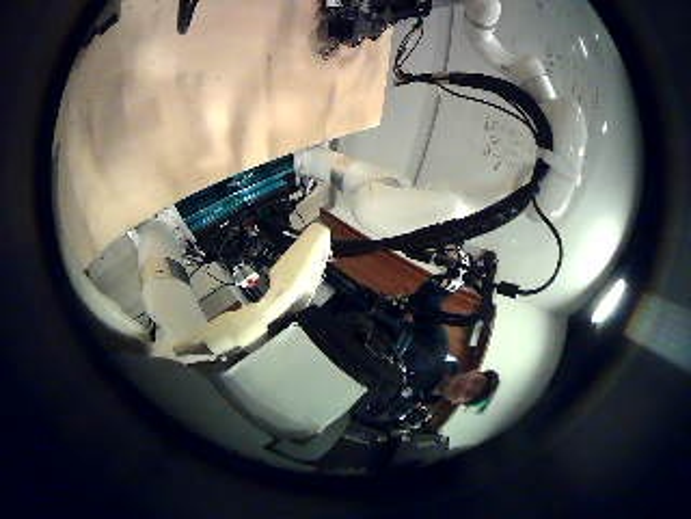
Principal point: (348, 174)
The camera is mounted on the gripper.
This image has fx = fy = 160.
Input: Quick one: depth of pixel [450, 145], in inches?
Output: 36.6in or so.
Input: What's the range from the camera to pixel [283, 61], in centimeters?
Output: Pixel [283, 61] sits about 27.3cm away.
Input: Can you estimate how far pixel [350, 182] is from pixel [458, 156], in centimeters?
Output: Approximately 90.5cm.
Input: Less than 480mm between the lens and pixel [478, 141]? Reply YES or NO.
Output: NO.
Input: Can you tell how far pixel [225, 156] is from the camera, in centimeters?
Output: That's 26.2cm.
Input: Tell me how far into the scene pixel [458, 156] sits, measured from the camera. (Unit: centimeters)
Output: That's 91.5cm.
